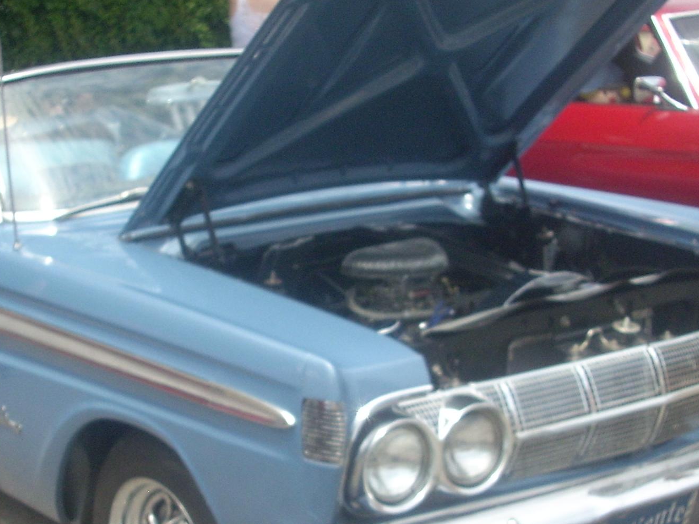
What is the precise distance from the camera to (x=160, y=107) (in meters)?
4.21

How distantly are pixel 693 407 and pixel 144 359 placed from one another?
1339 mm

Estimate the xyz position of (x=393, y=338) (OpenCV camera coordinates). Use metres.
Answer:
(0.11, 0.19, 3.09)

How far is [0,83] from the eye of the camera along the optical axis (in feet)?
12.1

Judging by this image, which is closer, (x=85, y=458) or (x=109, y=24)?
(x=85, y=458)

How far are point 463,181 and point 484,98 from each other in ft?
1.44

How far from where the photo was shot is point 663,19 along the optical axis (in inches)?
263

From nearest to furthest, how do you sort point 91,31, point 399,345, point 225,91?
1. point 399,345
2. point 225,91
3. point 91,31

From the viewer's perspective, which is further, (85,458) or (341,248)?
(341,248)

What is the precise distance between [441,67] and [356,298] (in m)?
0.79

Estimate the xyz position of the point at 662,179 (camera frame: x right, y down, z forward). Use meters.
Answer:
(1.52, -0.40, 6.26)

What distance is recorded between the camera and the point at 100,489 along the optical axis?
328 cm

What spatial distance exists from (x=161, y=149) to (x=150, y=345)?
4.08 ft

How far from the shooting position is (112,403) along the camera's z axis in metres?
3.09

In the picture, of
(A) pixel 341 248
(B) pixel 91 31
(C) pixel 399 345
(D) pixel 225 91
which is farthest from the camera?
(B) pixel 91 31

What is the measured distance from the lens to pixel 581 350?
10.8 ft

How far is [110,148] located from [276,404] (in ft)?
5.28

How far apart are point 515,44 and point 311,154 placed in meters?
0.73

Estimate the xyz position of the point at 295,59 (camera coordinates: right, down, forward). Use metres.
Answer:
(-0.15, -0.54, 3.40)

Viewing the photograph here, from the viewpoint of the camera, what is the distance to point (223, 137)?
340 centimetres

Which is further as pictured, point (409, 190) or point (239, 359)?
point (409, 190)

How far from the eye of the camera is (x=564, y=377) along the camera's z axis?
2905 millimetres

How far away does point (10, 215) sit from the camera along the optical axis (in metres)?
3.66
